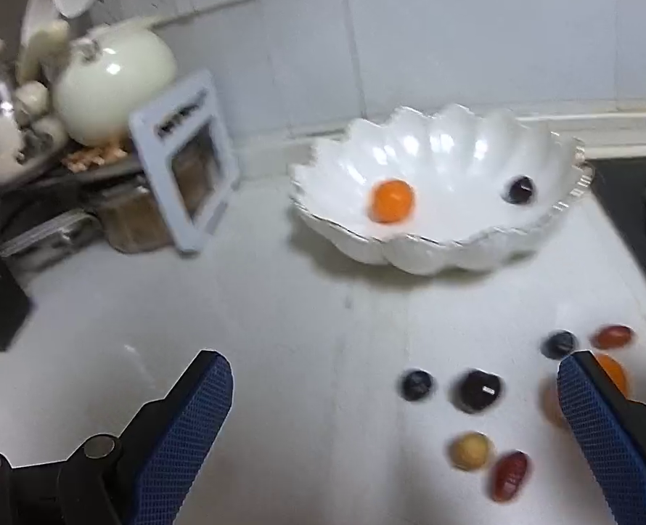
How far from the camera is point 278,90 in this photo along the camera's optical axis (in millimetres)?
549

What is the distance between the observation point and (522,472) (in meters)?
0.207

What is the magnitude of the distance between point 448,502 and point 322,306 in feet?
0.651

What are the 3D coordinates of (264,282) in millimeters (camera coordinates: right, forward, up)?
(-56, 421, -19)

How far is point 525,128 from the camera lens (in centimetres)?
44.6

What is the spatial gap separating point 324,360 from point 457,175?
0.281 m

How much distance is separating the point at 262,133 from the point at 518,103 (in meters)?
0.345

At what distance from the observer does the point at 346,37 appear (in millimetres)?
491

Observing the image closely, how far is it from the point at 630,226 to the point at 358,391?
0.301m

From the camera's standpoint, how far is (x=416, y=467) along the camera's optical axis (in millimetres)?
241

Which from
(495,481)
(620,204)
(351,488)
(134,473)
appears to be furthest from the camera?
(620,204)

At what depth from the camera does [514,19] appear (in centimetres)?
43.6

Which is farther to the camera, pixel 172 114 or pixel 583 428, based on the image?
pixel 172 114

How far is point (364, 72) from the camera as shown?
20.30 inches

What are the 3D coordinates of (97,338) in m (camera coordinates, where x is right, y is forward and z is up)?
(-0.229, 0.405, -0.078)

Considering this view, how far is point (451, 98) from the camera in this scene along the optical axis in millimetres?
516

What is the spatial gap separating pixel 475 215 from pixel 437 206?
0.043m

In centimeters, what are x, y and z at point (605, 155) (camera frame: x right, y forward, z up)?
(35.9, 47.6, 13.5)

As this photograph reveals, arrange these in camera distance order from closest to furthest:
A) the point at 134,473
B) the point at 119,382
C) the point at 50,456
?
the point at 134,473
the point at 50,456
the point at 119,382

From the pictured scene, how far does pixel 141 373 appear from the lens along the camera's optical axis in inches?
14.01

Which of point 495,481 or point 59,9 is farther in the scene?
point 59,9

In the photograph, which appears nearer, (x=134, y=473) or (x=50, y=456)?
(x=134, y=473)

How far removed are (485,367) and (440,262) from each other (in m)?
0.085
